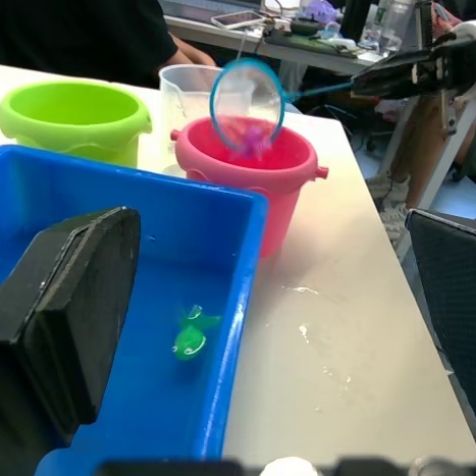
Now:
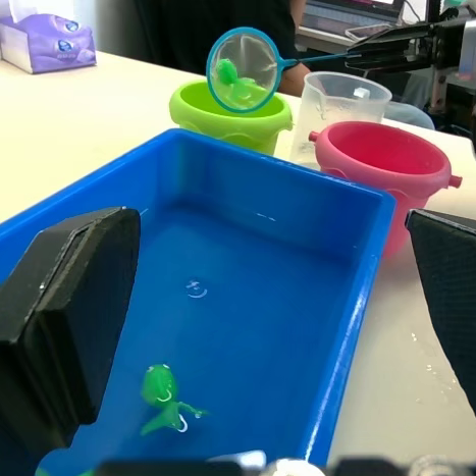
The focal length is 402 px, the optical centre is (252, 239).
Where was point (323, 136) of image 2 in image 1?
[183, 136]
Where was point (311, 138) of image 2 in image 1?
[173, 137]
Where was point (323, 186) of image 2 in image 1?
[188, 193]
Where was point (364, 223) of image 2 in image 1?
[238, 227]
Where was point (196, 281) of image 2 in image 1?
hidden
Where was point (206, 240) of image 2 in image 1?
hidden
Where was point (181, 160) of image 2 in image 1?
[19, 182]
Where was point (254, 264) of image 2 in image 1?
hidden
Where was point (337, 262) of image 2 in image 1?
[218, 271]
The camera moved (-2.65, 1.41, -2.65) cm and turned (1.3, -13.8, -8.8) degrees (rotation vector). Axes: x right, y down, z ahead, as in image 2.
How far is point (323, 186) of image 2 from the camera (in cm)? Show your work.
In image 1: (188, 193)
Lens distortion: small
Corrected for the turn = (188, 193) rotated by (-1.3, 13.8, 8.8) degrees = (292, 201)
Parallax in x = 292 - 323 = -31 px
Pixels from centre = 292 - 252 = 40 px
Depth = (focal length * move right - pixels from centre * move ahead) / parallax = (402 * (-2.65) - 40 * (-2.65)) / (-31) = (-1065.3 - (-106)) / (-31) = -959.3 / (-31) = 30.9 cm
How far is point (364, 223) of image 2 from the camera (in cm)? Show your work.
In image 1: (238, 227)
Lens distortion: small
Corrected for the turn = (238, 227) rotated by (-1.3, 13.8, 8.8) degrees = (337, 241)
Parallax in x = 337 - 364 = -27 px
Pixels from centre = 337 - 252 = 85 px
Depth = (focal length * move right - pixels from centre * move ahead) / parallax = (402 * (-2.65) - 85 * (-2.65)) / (-27) = (-1065.3 - (-225.25)) / (-27) = -840.05 / (-27) = 31.1 cm
